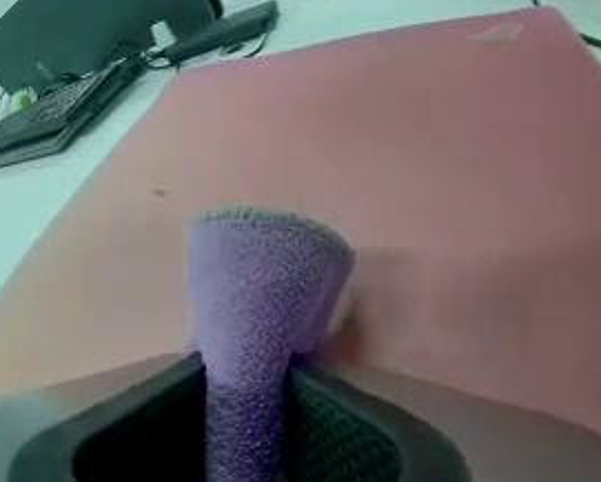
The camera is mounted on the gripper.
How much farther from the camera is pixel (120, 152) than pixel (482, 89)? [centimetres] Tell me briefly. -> Close to 10.3 centimetres.
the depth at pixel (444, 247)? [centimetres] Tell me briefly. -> Maybe 14.7 centimetres.
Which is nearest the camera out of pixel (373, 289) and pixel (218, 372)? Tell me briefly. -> Pixel (218, 372), I think.
